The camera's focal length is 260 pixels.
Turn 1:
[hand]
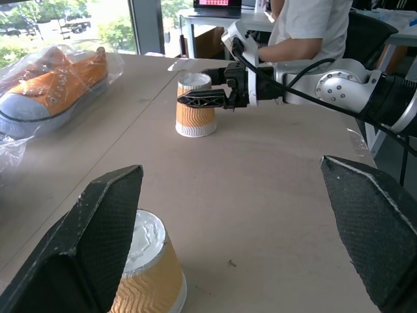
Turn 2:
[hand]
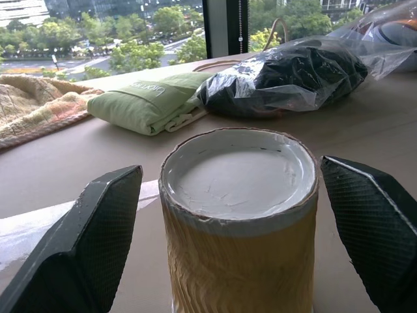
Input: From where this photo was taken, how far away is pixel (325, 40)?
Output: approx. 32.3 cm
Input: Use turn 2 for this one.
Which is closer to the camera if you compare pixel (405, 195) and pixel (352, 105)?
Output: pixel (405, 195)
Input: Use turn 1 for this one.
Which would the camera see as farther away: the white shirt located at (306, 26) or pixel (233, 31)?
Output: the white shirt located at (306, 26)
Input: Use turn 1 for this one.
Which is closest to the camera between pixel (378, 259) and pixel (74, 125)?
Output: pixel (378, 259)
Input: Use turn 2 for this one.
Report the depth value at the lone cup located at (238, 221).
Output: approx. 6.7 cm
